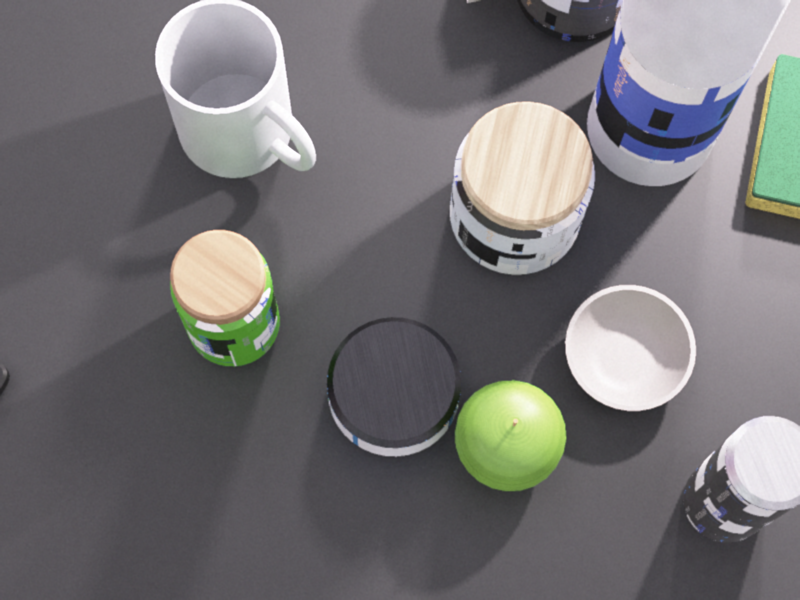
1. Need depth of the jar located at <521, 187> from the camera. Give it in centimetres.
93.7
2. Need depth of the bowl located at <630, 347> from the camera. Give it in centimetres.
100.3
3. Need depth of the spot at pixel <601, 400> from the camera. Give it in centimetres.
96.8
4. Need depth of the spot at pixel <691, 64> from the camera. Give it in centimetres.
86.4
